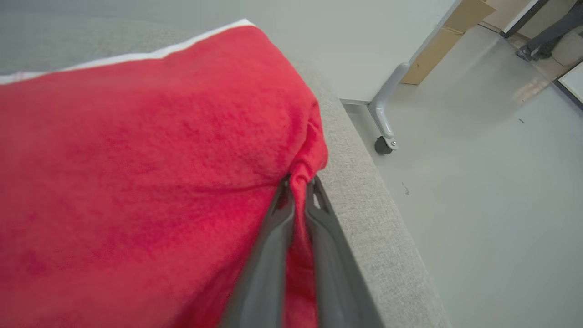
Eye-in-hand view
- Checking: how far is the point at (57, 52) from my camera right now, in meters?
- 0.155 m or so.
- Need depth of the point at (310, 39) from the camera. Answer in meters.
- I'd estimate 0.562 m.
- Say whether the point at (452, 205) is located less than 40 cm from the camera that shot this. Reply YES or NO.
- NO
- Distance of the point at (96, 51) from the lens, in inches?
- It's about 6.6 in away.
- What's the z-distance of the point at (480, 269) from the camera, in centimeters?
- The point at (480, 269) sits about 59.8 cm away.
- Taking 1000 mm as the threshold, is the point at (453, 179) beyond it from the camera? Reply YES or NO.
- NO
